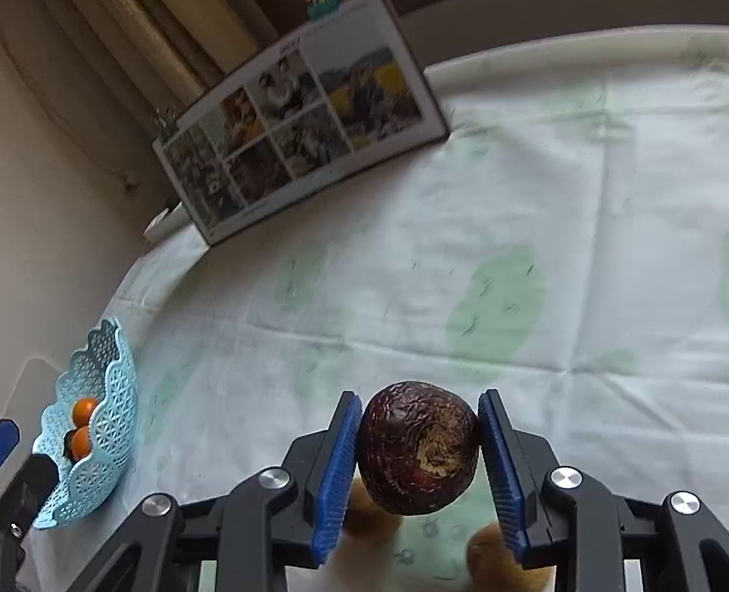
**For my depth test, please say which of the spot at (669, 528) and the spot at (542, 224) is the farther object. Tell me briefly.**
Looks like the spot at (542, 224).

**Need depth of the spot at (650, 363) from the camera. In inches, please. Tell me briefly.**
Somewhere near 4.7 inches.

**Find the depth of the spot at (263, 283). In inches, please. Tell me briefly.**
Estimated at 12.3 inches.

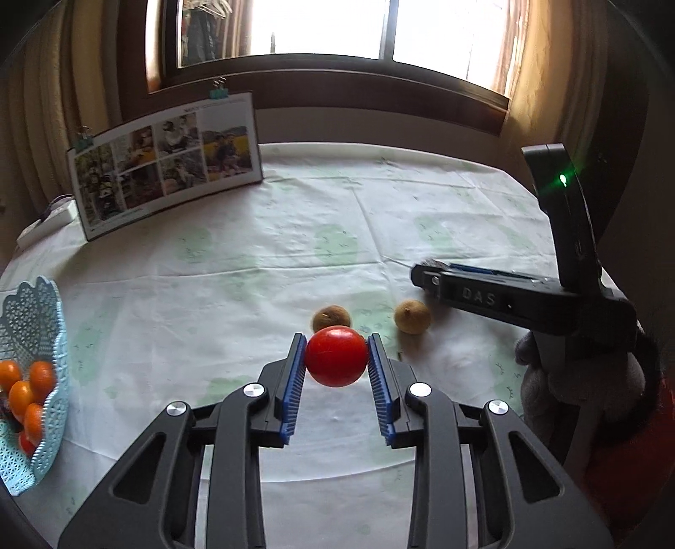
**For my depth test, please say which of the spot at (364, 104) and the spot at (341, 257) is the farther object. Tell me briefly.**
Looks like the spot at (364, 104).

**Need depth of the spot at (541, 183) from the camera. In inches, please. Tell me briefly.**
Somewhere near 3.9 inches.

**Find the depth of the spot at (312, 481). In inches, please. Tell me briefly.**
Estimated at 4.6 inches.

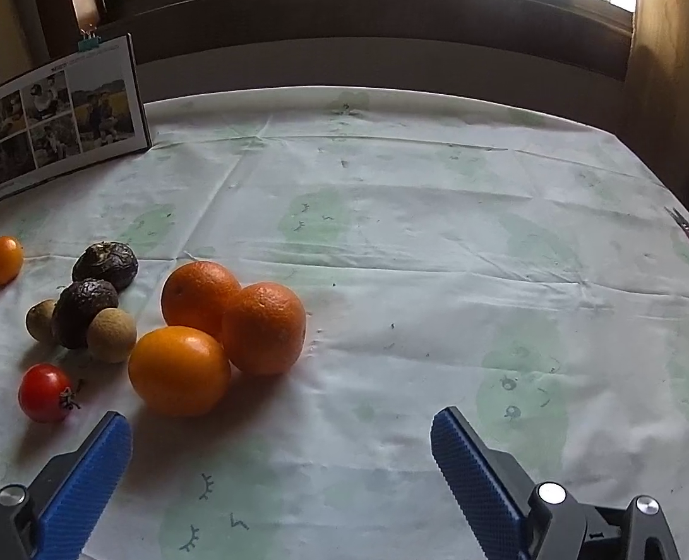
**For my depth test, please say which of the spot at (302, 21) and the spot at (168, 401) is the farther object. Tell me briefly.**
Looks like the spot at (302, 21).

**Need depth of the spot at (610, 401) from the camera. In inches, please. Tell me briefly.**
Somewhere near 5.9 inches.

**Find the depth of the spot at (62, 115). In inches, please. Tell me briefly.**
Estimated at 13.0 inches.

